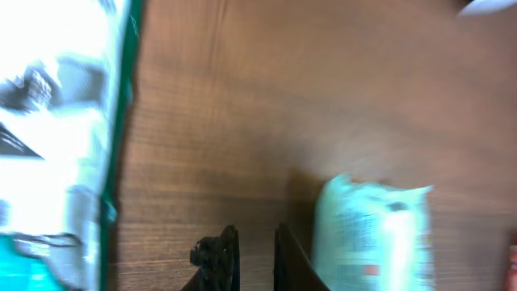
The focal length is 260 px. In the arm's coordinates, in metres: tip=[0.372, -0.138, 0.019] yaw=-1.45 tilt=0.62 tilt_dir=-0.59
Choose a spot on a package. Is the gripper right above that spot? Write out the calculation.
Package: pixel (372, 257)
Going straight down, the gripper lands at: (225, 215)
Offset right in the picture ~ 0.066 m
Offset up in the picture ~ -0.020 m
Picture right, in the arm's axes = (cos(yaw), sin(yaw)) = (cos(-1.45), sin(-1.45)) = (0.121, -0.993)
Picture up, in the arm's axes = (-sin(yaw), cos(yaw)) = (0.993, 0.121)
Move = offset right * picture right + offset up * picture up = 0.066 * (0.121, -0.993) + (-0.020) * (0.993, 0.121) = (-0.012, -0.068) m
Target = tip + move = (0.372, -0.138) + (-0.012, -0.068) = (0.360, -0.206) m
Distance to move = sqrt((-0.012)**2 + (-0.068)**2) = 0.069 m
Lined up (within 0.02 m)? 0.069 >= 0.02, so no
